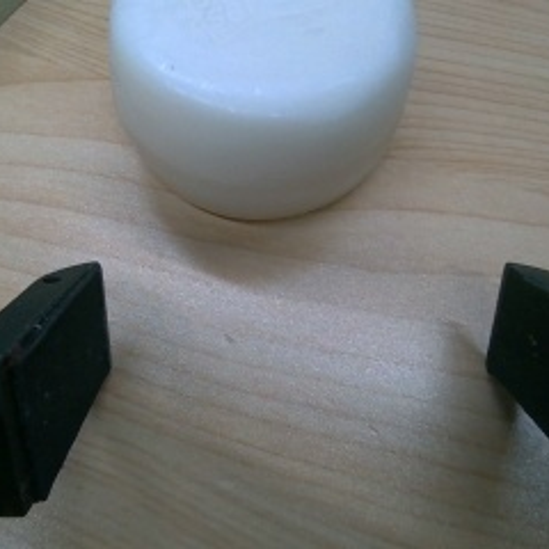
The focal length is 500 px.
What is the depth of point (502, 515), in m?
0.09
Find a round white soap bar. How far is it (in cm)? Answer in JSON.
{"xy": [264, 83], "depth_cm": 8.7}
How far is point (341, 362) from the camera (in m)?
0.10
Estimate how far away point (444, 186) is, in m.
0.12
